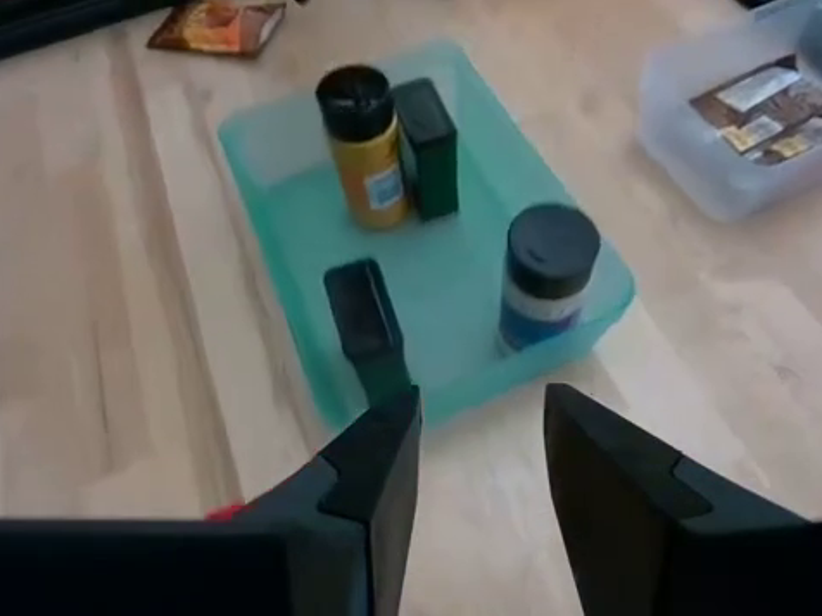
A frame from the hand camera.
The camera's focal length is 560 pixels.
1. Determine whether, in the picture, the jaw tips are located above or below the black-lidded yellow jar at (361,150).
below
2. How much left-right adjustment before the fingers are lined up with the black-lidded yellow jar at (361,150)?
left 5.2 cm
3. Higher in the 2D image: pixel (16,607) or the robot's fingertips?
the robot's fingertips
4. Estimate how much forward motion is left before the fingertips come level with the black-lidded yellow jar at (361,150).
around 26.2 cm
